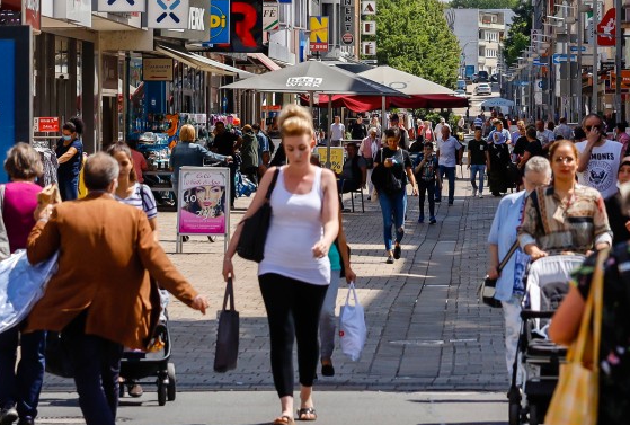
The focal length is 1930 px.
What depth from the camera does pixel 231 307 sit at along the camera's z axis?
11330 millimetres

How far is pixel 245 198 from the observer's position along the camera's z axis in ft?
131

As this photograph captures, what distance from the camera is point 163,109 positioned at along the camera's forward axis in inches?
2039

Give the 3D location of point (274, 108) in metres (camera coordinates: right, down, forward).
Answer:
(-1.28, -3.28, 61.21)

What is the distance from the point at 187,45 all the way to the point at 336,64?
1918 centimetres

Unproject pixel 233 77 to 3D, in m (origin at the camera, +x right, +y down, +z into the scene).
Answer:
(-2.92, -4.88, 69.92)

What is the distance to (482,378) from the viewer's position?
13.4 m

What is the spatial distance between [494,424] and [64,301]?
296 cm

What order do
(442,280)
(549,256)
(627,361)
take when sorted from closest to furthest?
1. (627,361)
2. (549,256)
3. (442,280)

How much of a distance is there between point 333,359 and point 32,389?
12.6 ft

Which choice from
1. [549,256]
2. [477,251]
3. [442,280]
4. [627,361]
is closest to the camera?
[627,361]

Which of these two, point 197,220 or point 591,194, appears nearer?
point 591,194

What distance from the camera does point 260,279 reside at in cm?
1116

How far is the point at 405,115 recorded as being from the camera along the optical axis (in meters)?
71.2

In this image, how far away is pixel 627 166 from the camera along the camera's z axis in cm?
1341

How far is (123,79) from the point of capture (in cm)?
4537

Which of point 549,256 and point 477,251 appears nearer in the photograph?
point 549,256

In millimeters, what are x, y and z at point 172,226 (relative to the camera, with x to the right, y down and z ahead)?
(-2251, 211, 30976)

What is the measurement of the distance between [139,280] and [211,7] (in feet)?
149

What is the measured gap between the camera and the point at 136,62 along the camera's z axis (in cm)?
4605

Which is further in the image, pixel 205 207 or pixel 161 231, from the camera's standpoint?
pixel 161 231

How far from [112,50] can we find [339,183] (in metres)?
8.89

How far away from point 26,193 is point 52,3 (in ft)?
62.5
